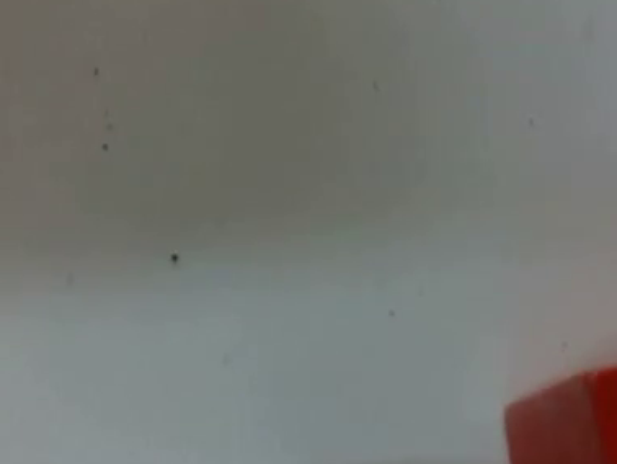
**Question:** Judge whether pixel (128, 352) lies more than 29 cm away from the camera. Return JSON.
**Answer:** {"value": false}

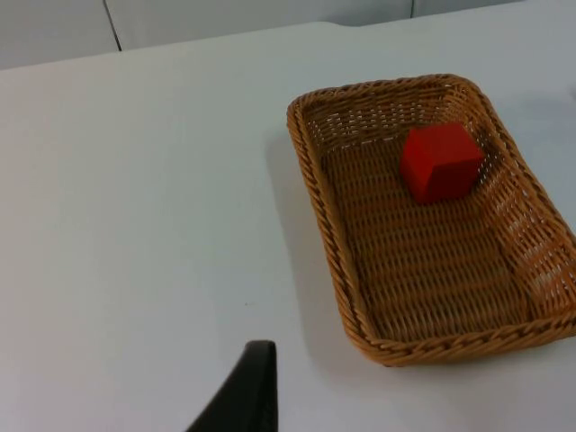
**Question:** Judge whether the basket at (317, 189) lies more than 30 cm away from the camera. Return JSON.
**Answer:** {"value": true}

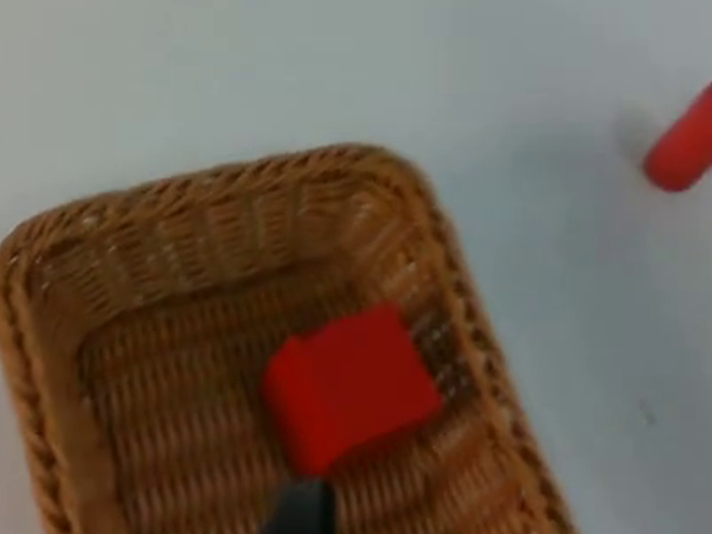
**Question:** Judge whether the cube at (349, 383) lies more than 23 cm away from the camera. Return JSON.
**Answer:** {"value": true}

